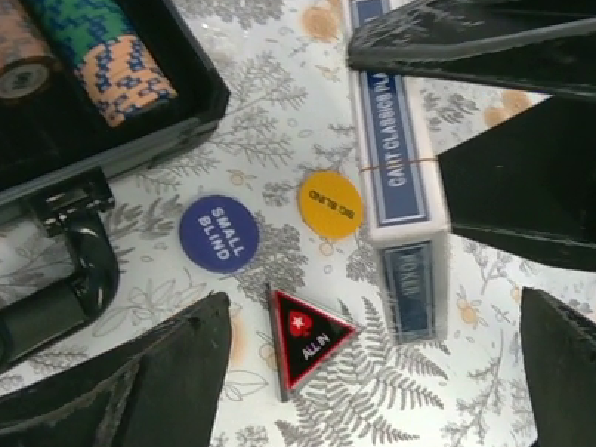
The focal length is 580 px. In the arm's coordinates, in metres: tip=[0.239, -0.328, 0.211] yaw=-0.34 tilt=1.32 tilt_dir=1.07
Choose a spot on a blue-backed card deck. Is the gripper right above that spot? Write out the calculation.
Blue-backed card deck: at (400, 176)
Where the gripper would land: (373, 310)
Error right in the picture: about -0.009 m (measured in the arm's xy plane; from this camera angle, the point appears right of the landing spot)
Error up in the picture: about 0.025 m
Picture right, in the arm's axes = (cos(yaw), sin(yaw)) = (cos(-0.34), sin(-0.34)) = (0.943, -0.333)
Picture up, in the arm's axes = (-sin(yaw), cos(yaw)) = (0.333, 0.943)
Move = error right * picture right + error up * picture up = -0.009 * (0.943, -0.333) + 0.025 * (0.333, 0.943) = (0.000, 0.027) m
New position = tip + move = (0.239, -0.328) + (0.000, 0.027) = (0.239, -0.301) m
Length of the move = sqrt(0.000^2 + 0.027^2) = 0.027 m
Lined up (within 0.02 m)? 0.027 >= 0.02, so no
